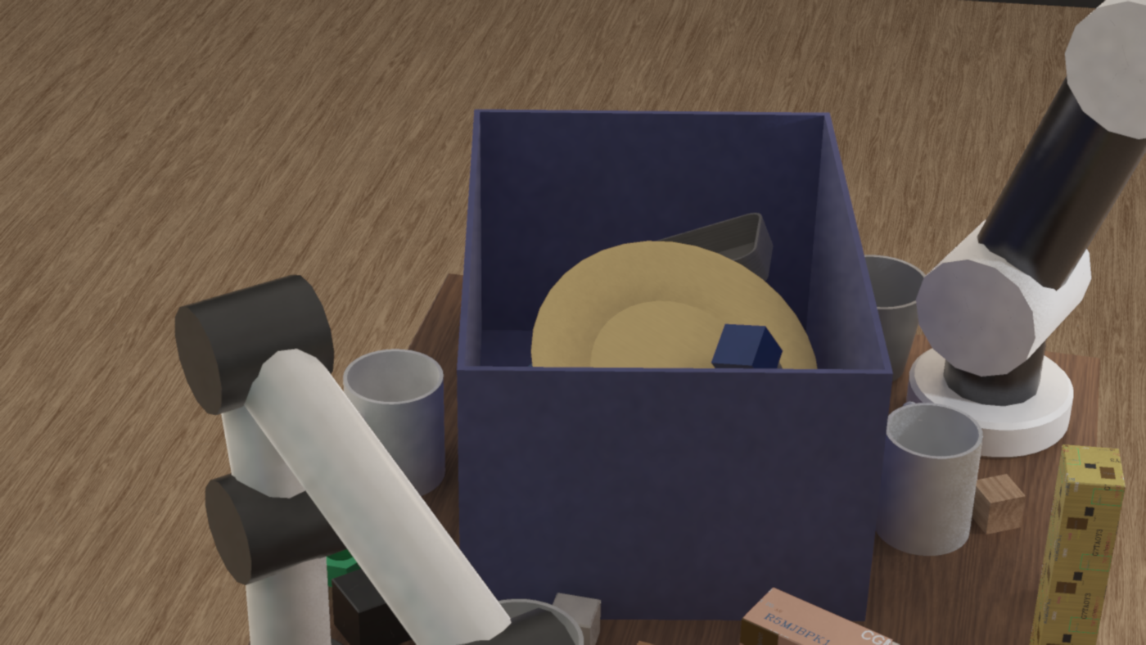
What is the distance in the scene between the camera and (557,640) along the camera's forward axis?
130.2cm

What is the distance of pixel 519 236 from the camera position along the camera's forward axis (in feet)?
6.20

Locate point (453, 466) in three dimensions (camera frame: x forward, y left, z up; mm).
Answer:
(1770, 97, -117)

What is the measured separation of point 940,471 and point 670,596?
227 millimetres

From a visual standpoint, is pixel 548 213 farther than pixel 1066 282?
Yes

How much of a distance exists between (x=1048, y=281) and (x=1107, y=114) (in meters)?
0.19

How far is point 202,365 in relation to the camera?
4.462 feet

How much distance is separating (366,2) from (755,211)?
2.28 meters

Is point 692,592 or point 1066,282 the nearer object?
point 692,592

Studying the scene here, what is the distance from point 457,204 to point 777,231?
1.54 m

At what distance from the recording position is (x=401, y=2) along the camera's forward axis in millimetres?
4036

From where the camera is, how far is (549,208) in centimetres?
187.5

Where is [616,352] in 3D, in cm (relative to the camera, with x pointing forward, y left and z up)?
(168.1, -3.4, -2.3)

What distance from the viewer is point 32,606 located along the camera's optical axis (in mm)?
2547

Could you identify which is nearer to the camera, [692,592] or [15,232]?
[692,592]

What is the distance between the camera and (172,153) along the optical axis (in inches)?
138.37

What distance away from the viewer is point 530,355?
6.253ft
